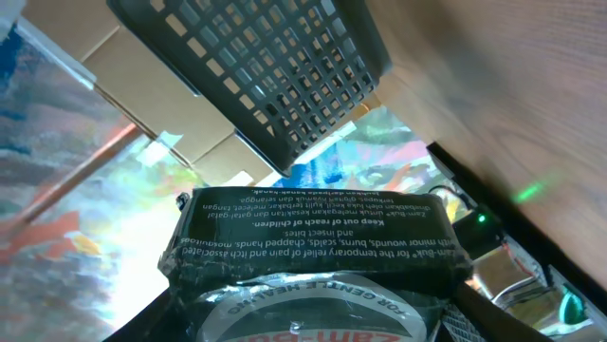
The basket located at (266, 66) sits 47 centimeters from the camera.
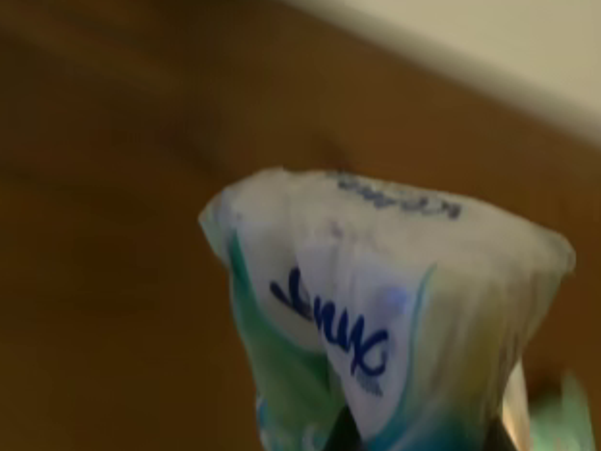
The soft packet located at (376, 299) sits 8 centimeters from the camera.
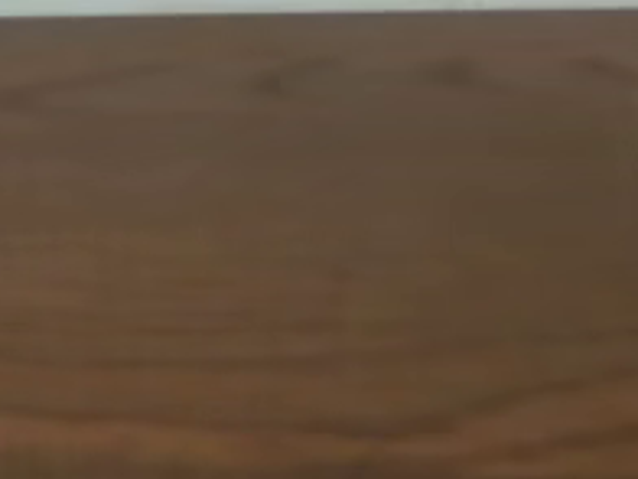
The spot at pixel (50, 330) sits 37 centimeters from the camera.
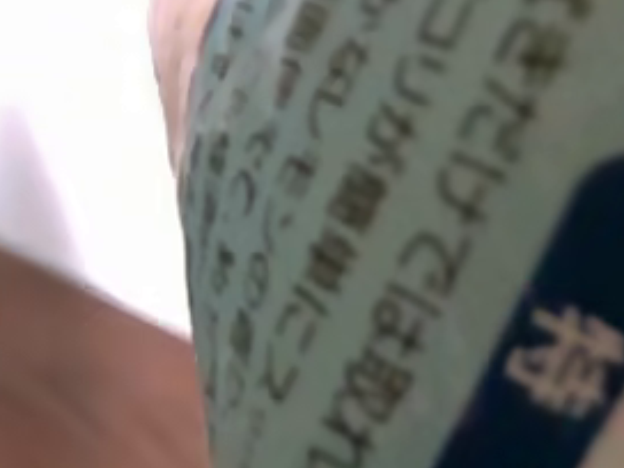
The spot at pixel (56, 372) sits 61 centimeters from the camera.
